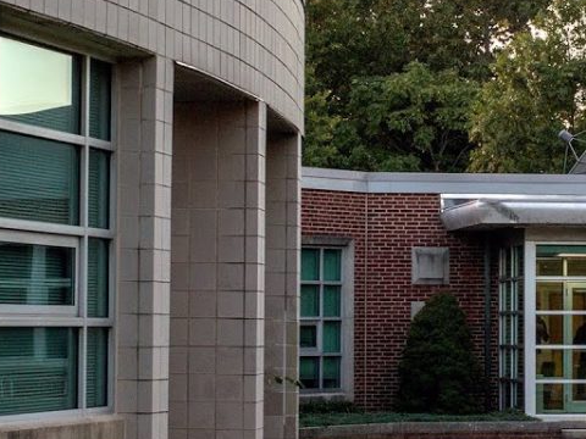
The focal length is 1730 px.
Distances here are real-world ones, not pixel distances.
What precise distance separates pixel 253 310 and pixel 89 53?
10.3ft

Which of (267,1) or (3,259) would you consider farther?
(267,1)

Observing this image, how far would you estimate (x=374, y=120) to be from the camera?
182ft

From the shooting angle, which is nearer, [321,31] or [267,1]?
[267,1]

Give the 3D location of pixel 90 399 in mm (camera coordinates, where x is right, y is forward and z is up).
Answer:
(-1336, 11687, -1197)

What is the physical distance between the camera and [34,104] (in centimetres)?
1096

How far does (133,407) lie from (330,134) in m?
38.6

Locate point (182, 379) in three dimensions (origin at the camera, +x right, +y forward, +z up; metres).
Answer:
(-0.88, 13.97, -1.28)

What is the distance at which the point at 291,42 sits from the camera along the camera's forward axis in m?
15.8

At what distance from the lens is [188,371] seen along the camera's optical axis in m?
13.9

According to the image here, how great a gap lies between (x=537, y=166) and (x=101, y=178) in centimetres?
3861

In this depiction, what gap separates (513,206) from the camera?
25.4m

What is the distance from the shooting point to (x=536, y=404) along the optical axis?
2637cm

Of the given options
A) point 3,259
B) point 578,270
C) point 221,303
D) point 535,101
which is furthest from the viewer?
point 535,101

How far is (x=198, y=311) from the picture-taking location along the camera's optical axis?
14.0 meters

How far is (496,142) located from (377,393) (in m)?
23.6

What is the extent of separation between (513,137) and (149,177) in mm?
38860

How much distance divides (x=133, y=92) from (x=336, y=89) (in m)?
46.3

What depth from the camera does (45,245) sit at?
11156mm

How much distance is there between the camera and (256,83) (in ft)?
45.8

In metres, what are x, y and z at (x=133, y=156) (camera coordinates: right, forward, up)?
(-1.08, 11.88, 0.43)

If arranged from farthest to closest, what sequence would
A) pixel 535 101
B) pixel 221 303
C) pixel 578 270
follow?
pixel 535 101
pixel 578 270
pixel 221 303

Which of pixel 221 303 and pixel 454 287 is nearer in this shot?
pixel 221 303
